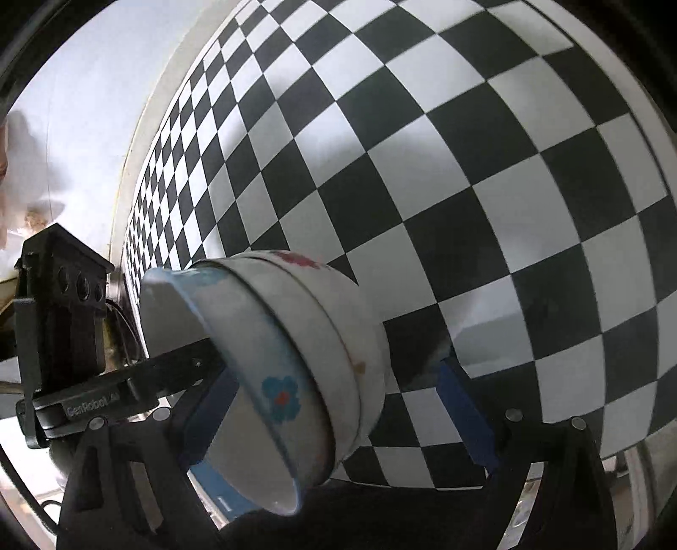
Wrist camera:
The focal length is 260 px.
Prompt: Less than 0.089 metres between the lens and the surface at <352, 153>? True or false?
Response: False

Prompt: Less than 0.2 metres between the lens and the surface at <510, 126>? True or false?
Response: True

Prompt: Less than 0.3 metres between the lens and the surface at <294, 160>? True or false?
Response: True

